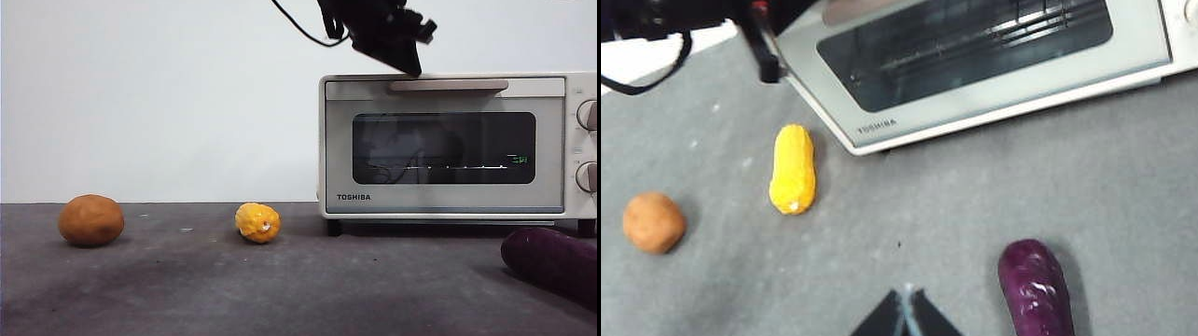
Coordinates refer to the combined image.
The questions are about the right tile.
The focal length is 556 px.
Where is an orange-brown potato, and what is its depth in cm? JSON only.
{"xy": [654, 221], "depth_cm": 61.9}
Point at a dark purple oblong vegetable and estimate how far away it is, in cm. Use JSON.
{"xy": [1043, 322], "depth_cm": 34.2}
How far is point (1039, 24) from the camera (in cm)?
41.0
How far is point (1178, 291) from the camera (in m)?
0.354
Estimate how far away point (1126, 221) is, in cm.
39.9
